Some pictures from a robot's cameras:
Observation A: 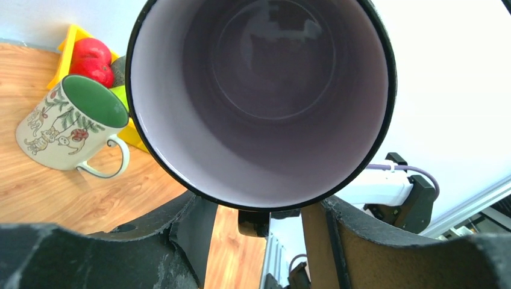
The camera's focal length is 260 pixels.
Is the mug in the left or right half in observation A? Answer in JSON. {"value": "left"}
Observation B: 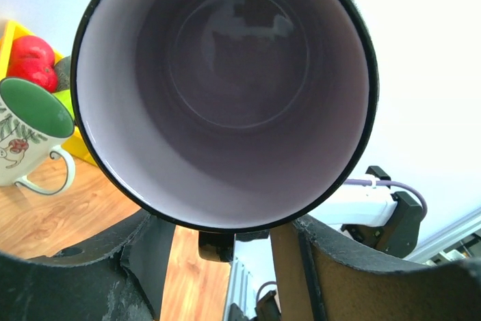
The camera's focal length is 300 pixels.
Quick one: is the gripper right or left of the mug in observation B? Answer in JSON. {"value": "right"}
